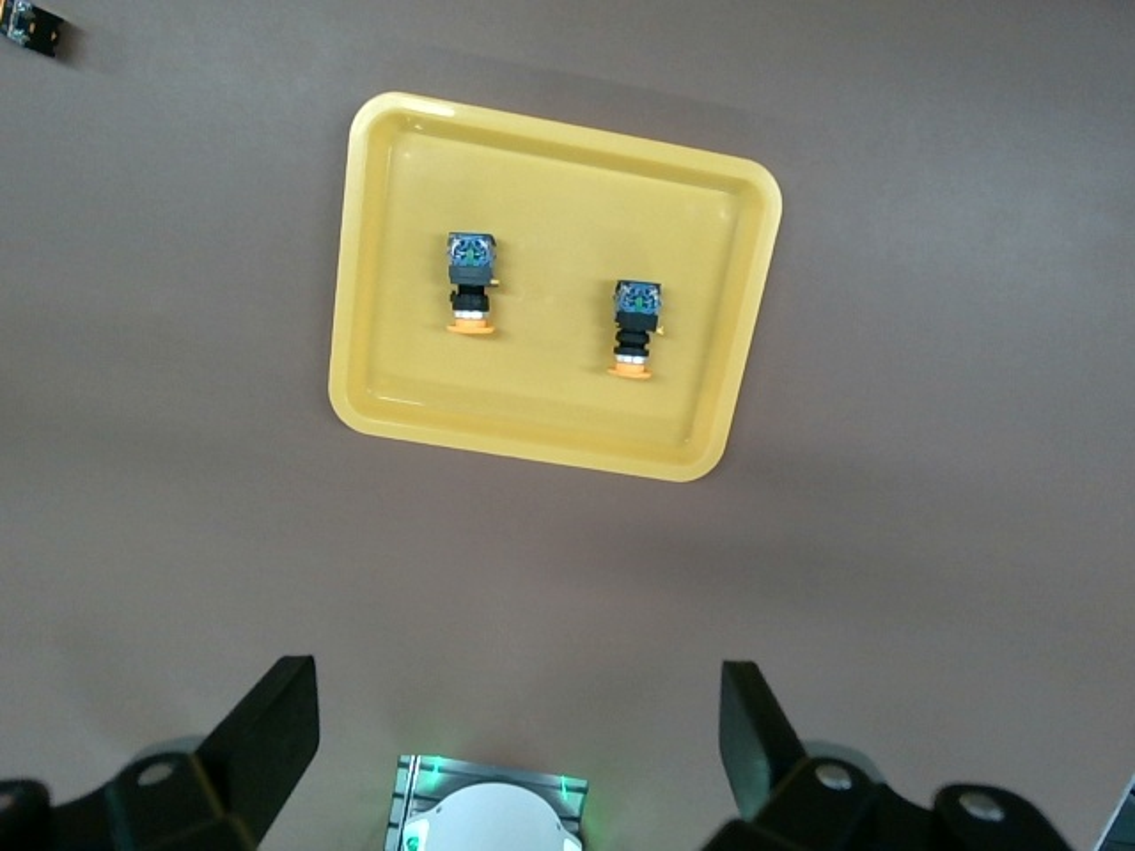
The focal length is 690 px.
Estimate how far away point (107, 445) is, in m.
0.59
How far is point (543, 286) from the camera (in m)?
0.57
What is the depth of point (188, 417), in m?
0.59
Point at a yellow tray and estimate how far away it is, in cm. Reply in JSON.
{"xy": [586, 208], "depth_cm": 55.5}
